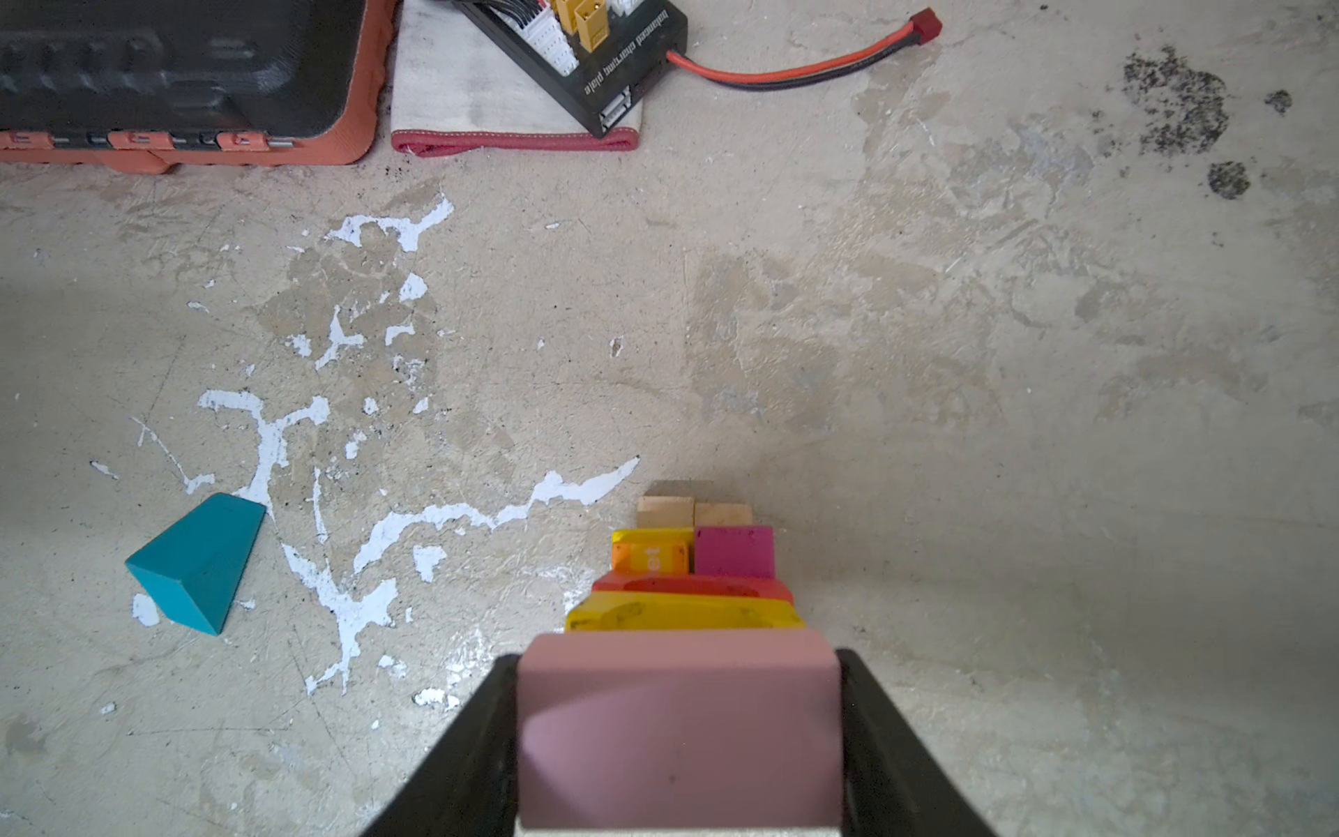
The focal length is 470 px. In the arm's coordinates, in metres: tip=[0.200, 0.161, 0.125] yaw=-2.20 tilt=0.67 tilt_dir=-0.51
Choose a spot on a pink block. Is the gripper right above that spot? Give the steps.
Pink block: pixel (671, 739)
Going straight down, the gripper lands at: (662, 685)
Gap right in the picture ≈ 0.002 m
Gap up in the picture ≈ -0.006 m
Picture right, in the arm's axes = (cos(yaw), sin(yaw)) = (cos(-2.20), sin(-2.20)) = (-0.589, -0.808)
Picture up, in the arm's axes = (-sin(yaw), cos(yaw)) = (0.808, -0.589)
Move = gap right * picture right + gap up * picture up = 0.002 * (-0.589, -0.808) + (-0.006) * (0.808, -0.589) = (-0.006, 0.002) m
Target = tip + move = (0.200, 0.161) + (-0.006, 0.002) = (0.194, 0.163) m
Length of the move = sqrt((-0.006)^2 + 0.002^2) = 0.006 m
Lined up (within 0.02 m)? 0.006 < 0.02, so yes
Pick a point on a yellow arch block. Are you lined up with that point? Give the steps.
Yellow arch block: pixel (611, 612)
Going straight down, the gripper lands at: (662, 685)
Gap right in the picture ≈ -0.016 m
Gap up in the picture ≈ 0.008 m
Picture right, in the arm's axes = (cos(yaw), sin(yaw)) = (cos(-2.20), sin(-2.20)) = (-0.589, -0.808)
Picture up, in the arm's axes = (-sin(yaw), cos(yaw)) = (0.808, -0.589)
Move = gap right * picture right + gap up * picture up = -0.016 * (-0.589, -0.808) + 0.008 * (0.808, -0.589) = (0.016, 0.008) m
Target = tip + move = (0.200, 0.161) + (0.016, 0.008) = (0.216, 0.169) m
Length of the move = sqrt(0.016^2 + 0.008^2) = 0.018 m
Lined up (within 0.02 m)? 0.018 < 0.02, so yes
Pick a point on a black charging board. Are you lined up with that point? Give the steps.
Black charging board: pixel (621, 71)
Going straight down, the gripper lands at: (662, 685)
Gap right in the picture ≈ -0.027 m
Gap up in the picture ≈ 0.228 m
Picture right, in the arm's axes = (cos(yaw), sin(yaw)) = (cos(-2.20), sin(-2.20)) = (-0.589, -0.808)
Picture up, in the arm's axes = (-sin(yaw), cos(yaw)) = (0.808, -0.589)
Move = gap right * picture right + gap up * picture up = -0.027 * (-0.589, -0.808) + 0.228 * (0.808, -0.589) = (0.200, -0.112) m
Target = tip + move = (0.200, 0.161) + (0.200, -0.112) = (0.400, 0.049) m
Length of the move = sqrt(0.200^2 + (-0.112)^2) = 0.229 m
Lined up (within 0.02 m)? 0.229 >= 0.02, so no
